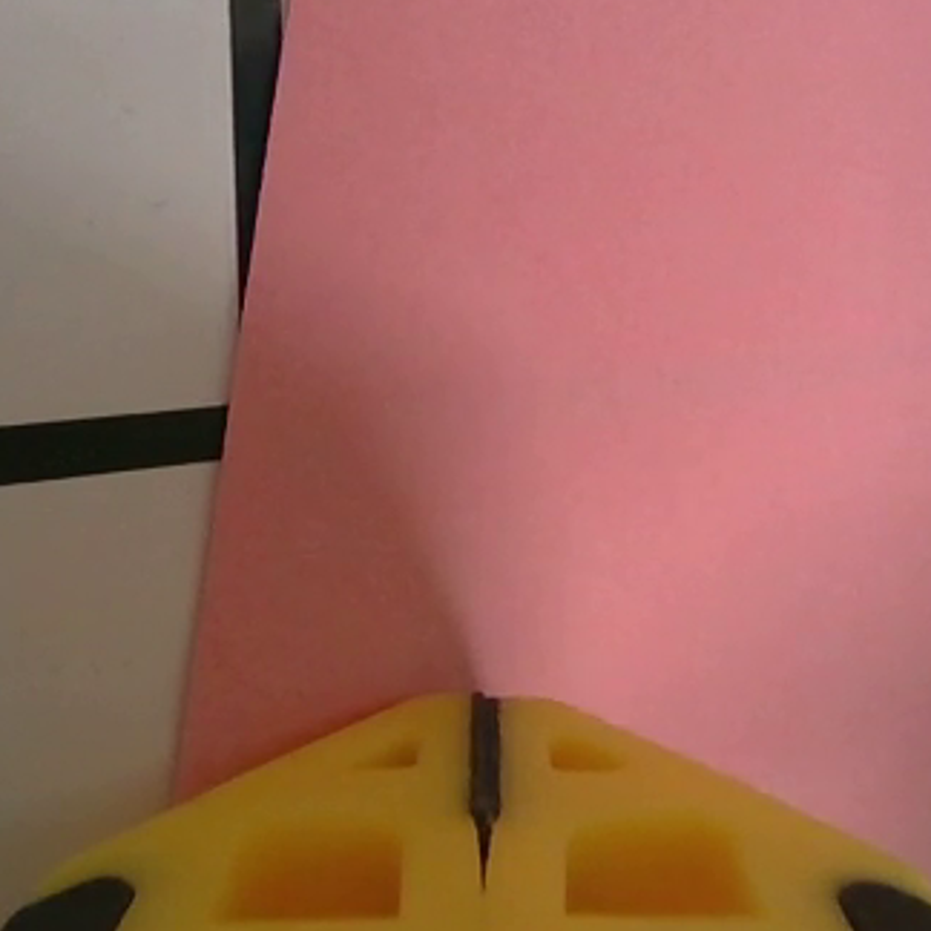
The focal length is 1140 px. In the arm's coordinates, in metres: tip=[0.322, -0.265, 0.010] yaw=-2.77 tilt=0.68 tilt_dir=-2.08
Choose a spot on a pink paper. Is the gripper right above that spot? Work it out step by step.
Pink paper: at (636, 383)
Where the gripper would land: (468, 742)
Error right in the image ~ 0.018 m
Error up in the image ~ 0.030 m
Image right, in the arm's axes = (cos(yaw), sin(yaw)) = (cos(-2.77), sin(-2.77)) = (-0.932, -0.363)
Image up, in the arm's axes = (-sin(yaw), cos(yaw)) = (0.363, -0.932)
Move = error right * image right + error up * image up = 0.018 * (-0.932, -0.363) + 0.030 * (0.363, -0.932) = (-0.006, -0.034) m
Target = tip + move = (0.322, -0.265) + (-0.006, -0.034) = (0.316, -0.299) m
Length of the move = sqrt((-0.006)**2 + (-0.034)**2) = 0.035 m
Lined up (within 0.02 m)? 0.035 >= 0.02, so no
